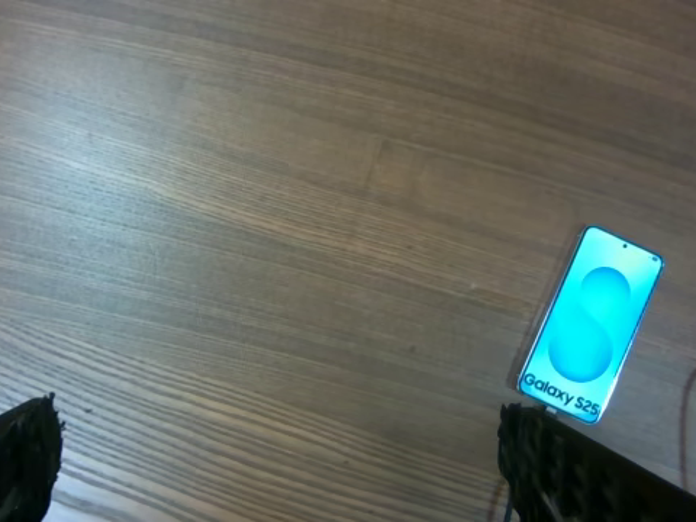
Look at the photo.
Input: Is the phone's width under 2 inches? Answer yes or no.
Output: No
Input: How far away from the viewer does the phone sit?
Output: Around 14.6 inches
Input: how long is the phone
Output: Around 5.8 inches
